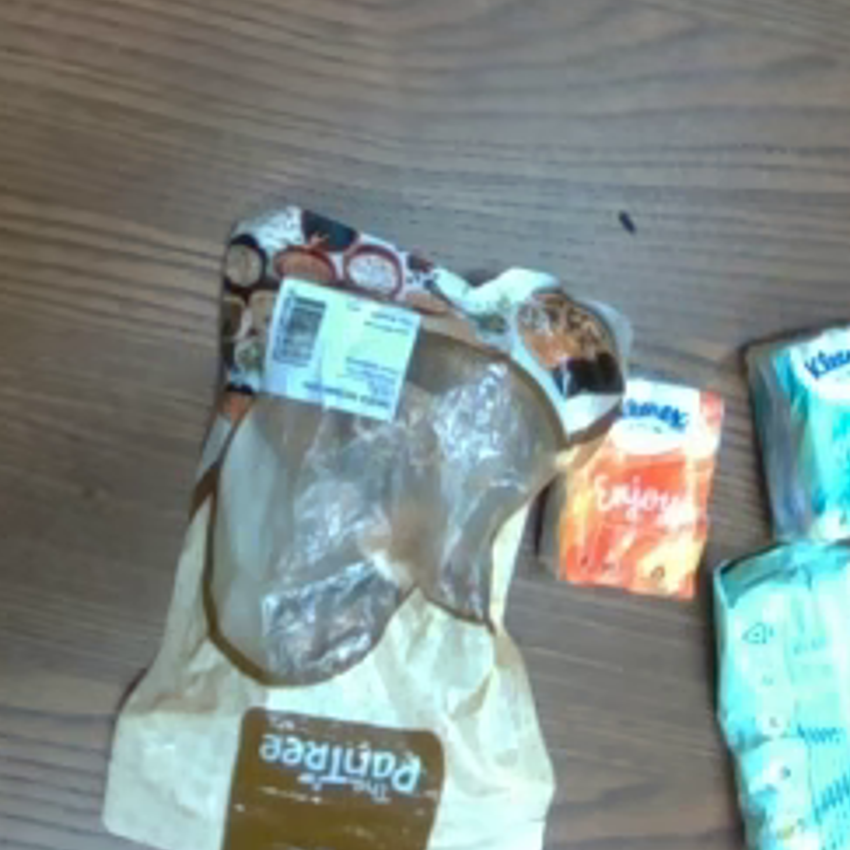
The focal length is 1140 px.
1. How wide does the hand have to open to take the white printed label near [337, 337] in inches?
1.8 inches
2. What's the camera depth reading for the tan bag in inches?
14.8 inches
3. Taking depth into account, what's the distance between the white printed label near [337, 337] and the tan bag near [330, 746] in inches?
5.3 inches
